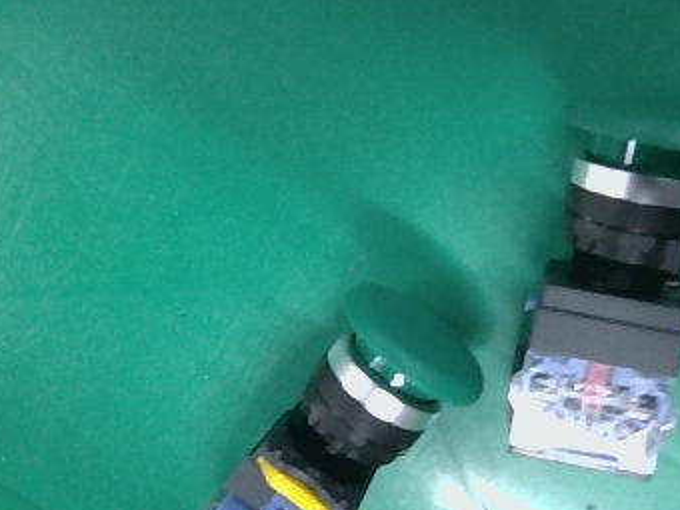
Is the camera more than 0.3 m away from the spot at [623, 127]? no
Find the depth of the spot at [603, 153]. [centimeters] Looks like 19.2 cm.
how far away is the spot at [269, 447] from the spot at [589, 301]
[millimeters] approx 78 mm
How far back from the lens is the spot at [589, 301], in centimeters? Somewhere near 19.4 cm.
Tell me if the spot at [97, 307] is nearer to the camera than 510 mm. yes
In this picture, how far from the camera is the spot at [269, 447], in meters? Depth: 0.209 m.
